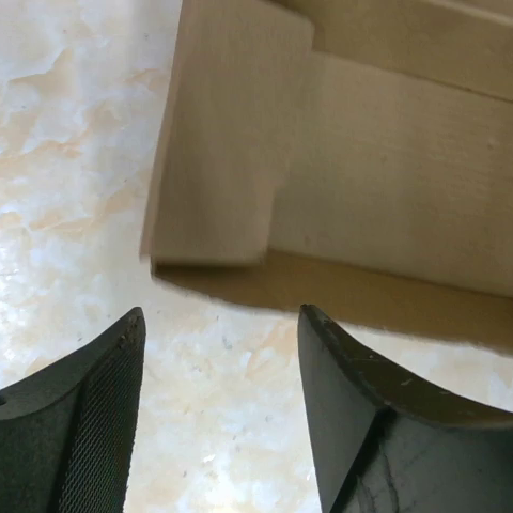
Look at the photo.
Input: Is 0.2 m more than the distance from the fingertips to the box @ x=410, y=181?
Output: yes
